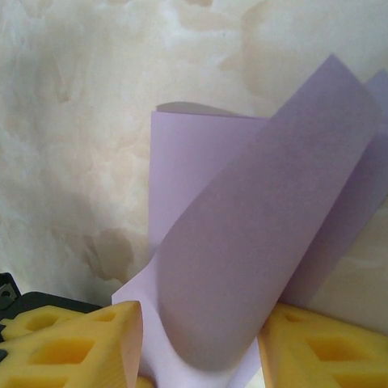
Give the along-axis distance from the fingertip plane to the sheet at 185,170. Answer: Something like 1.2 inches.
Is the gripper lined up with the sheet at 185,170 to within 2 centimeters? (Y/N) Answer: N
